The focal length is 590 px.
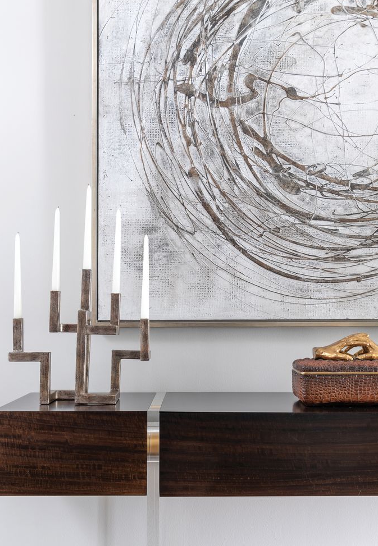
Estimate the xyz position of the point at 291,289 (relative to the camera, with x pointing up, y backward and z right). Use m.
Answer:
(-0.04, -1.48, 0.26)

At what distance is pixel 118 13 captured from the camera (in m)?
1.51

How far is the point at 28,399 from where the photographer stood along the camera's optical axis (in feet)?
4.20

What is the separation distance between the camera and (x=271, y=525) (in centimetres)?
149

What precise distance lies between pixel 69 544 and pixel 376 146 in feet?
4.23

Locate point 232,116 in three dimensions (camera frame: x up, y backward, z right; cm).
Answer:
(39, -149, 11)

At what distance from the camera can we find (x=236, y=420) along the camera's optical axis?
3.62 ft

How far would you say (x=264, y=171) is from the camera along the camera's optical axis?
149 cm

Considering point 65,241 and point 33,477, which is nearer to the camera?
point 33,477

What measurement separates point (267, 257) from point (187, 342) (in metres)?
0.30

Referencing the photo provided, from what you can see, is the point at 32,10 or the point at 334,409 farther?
the point at 32,10

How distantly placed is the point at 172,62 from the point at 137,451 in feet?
3.13

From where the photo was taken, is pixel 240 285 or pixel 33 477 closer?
pixel 33 477

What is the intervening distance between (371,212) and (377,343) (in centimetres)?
34

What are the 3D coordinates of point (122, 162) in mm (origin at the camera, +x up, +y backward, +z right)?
(277, -1497, -166)

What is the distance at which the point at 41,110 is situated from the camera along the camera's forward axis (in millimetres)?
1552

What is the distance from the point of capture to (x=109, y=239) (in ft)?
4.90

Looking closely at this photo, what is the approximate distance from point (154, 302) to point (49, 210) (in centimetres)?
37

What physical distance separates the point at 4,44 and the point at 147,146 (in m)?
0.46

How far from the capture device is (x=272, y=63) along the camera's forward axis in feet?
4.92

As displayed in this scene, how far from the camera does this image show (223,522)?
149 centimetres
